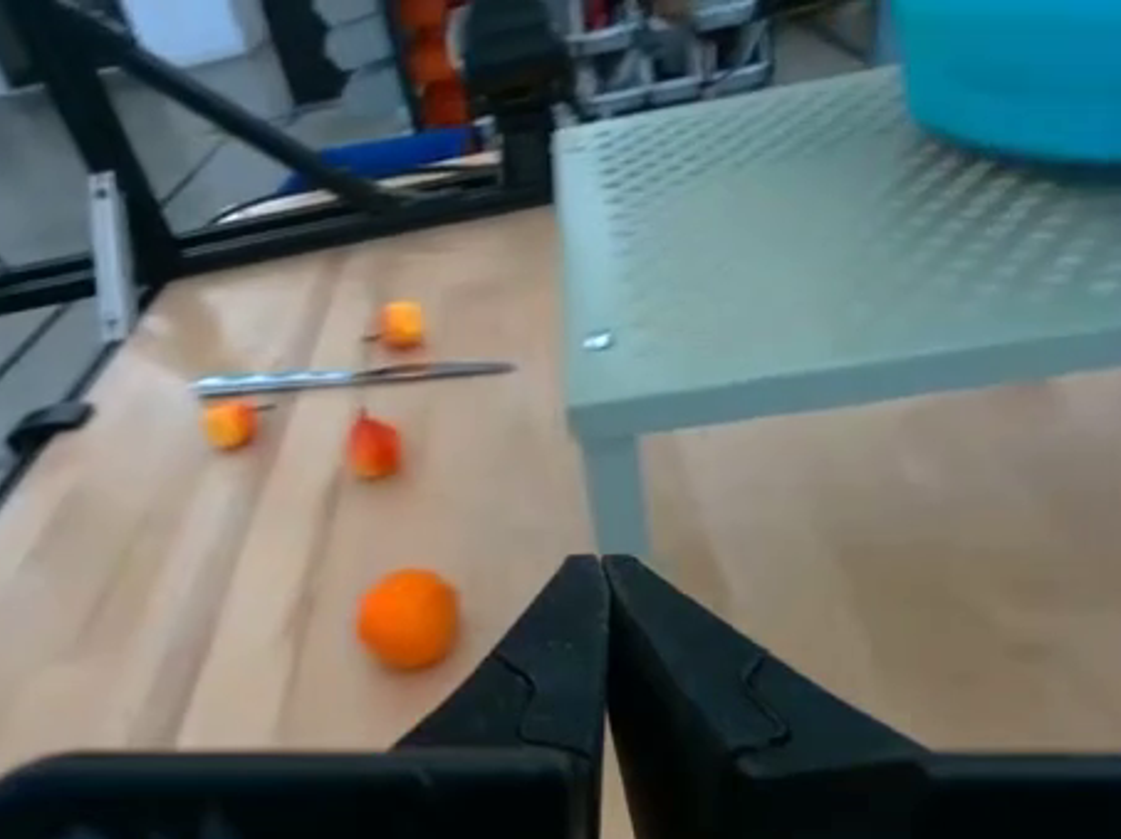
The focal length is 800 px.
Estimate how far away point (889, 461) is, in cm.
37.8
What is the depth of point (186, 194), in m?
3.63
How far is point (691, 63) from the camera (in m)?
2.22
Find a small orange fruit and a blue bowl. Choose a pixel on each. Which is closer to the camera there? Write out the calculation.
Small orange fruit: at (407, 619), depth ≈ 32.4 cm
Blue bowl: at (1099, 82), depth ≈ 20.6 cm
Depths: 20.6 < 32.4
Answer: blue bowl
